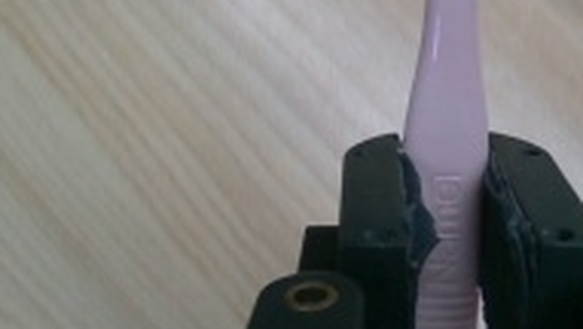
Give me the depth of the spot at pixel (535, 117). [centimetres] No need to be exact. 20 centimetres
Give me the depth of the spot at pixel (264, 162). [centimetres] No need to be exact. 22 centimetres
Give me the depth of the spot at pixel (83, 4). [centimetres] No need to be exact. 25 centimetres
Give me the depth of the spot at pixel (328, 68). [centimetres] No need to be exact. 22 centimetres
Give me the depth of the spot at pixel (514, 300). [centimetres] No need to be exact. 8 centimetres
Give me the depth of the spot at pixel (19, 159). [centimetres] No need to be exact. 23 centimetres
